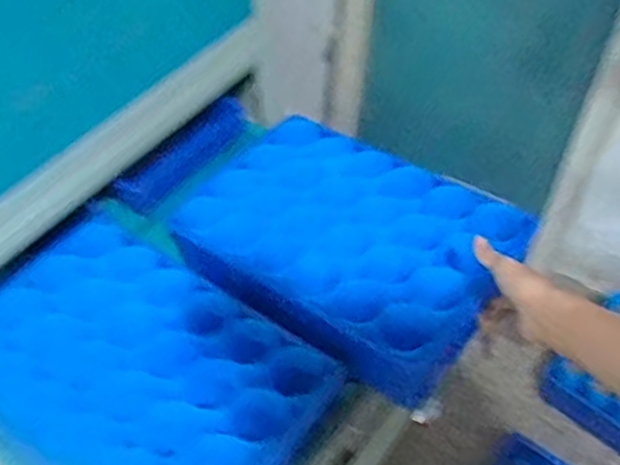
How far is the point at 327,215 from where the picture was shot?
852 mm

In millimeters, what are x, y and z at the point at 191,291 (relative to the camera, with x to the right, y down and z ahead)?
(-139, 69, 797)

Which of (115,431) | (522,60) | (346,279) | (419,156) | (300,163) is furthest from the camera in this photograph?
(419,156)

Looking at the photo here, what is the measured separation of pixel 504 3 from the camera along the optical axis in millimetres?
1169

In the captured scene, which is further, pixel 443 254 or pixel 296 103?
pixel 296 103

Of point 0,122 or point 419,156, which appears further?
point 419,156

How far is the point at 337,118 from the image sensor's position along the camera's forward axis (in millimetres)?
1504

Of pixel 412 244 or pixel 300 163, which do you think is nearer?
pixel 412 244

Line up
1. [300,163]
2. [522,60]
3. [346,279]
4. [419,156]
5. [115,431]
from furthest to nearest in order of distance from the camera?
[419,156] → [522,60] → [300,163] → [346,279] → [115,431]

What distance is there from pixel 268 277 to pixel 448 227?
0.224 metres

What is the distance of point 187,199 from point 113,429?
0.315 meters

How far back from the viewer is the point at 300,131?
0.972 m

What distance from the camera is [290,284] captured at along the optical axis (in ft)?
2.577

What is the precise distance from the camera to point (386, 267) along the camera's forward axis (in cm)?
80.3

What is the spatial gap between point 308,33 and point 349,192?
2.430ft

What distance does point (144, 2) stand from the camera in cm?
82.0

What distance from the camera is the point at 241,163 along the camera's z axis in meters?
0.934

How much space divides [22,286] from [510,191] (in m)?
0.998

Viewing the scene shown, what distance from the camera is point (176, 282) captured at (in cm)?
80.3

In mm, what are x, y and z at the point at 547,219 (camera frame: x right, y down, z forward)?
(505, -28, 1451)

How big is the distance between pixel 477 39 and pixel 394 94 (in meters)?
0.214

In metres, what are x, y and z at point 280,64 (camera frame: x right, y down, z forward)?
(-0.066, -0.379, 1.534)

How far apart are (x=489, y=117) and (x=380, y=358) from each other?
0.759m
